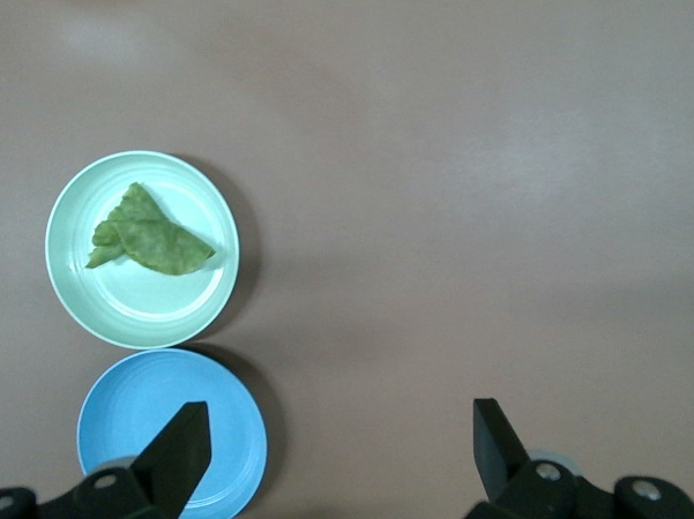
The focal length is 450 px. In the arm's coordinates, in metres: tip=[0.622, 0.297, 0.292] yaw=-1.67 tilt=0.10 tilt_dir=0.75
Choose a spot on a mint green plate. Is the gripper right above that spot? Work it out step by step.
Mint green plate: at (134, 306)
Where the gripper would land: (381, 288)
Offset right in the image ≈ -0.258 m
Offset up in the image ≈ -0.017 m
Image right, in the arm's axes = (cos(yaw), sin(yaw)) = (cos(-1.67), sin(-1.67)) = (-0.099, -0.995)
Image up, in the arm's axes = (-sin(yaw), cos(yaw)) = (0.995, -0.099)
Move = offset right × image right + offset up × image up = -0.258 × (-0.099, -0.995) + (-0.017) × (0.995, -0.099) = (0.009, 0.258) m
Target = tip + move = (0.622, 0.297) + (0.009, 0.258) = (0.631, 0.555) m
Length of the move = √(0.009² + 0.258²) = 0.258 m
Lined up (within 0.02 m)? 0.258 ≥ 0.02, so no
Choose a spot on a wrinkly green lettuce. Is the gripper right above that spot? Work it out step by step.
Wrinkly green lettuce: at (136, 231)
Where the gripper would land: (381, 288)
Offset right in the image ≈ -0.231 m
Offset up in the image ≈ 0.062 m
Image right, in the arm's axes = (cos(yaw), sin(yaw)) = (cos(-1.67), sin(-1.67)) = (-0.099, -0.995)
Image up, in the arm's axes = (-sin(yaw), cos(yaw)) = (0.995, -0.099)
Move = offset right × image right + offset up × image up = -0.231 × (-0.099, -0.995) + 0.062 × (0.995, -0.099) = (0.085, 0.224) m
Target = tip + move = (0.622, 0.297) + (0.085, 0.224) = (0.707, 0.521) m
Length of the move = √(0.085² + 0.224²) = 0.240 m
Lined up (within 0.02 m)? 0.240 ≥ 0.02, so no
